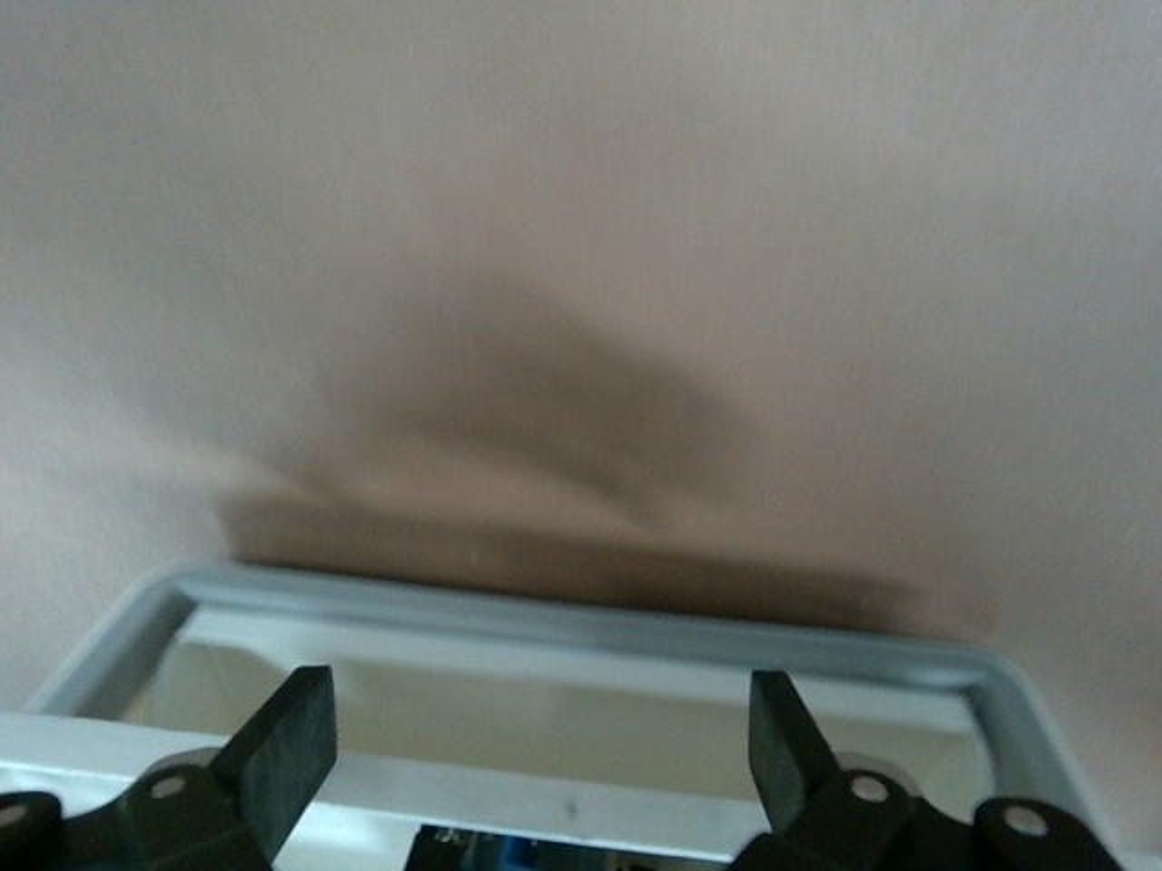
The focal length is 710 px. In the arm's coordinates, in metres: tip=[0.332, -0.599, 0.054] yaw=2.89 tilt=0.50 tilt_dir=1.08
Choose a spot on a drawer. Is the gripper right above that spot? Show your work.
Drawer: at (581, 626)
Where the gripper would land: (542, 709)
Gap right in the image ≈ 0.003 m
Gap up in the image ≈ -0.025 m (measured parallel to the ground, though from here the point appears above the landing spot)
Image right, in the arm's axes = (cos(yaw), sin(yaw)) = (cos(2.89), sin(2.89)) = (-0.969, 0.249)
Image up, in the arm's axes = (-sin(yaw), cos(yaw)) = (-0.249, -0.969)
Move = gap right × image right + gap up × image up = 0.003 × (-0.969, 0.249) + (-0.025) × (-0.249, -0.969) = (0.003, 0.025) m
Target = tip + move = (0.332, -0.599) + (0.003, 0.025) = (0.335, -0.574) m
Distance to move = √(0.003² + 0.025²) = 0.025 m
Lined up (within 0.02 m)? 0.025 ≥ 0.02, so no
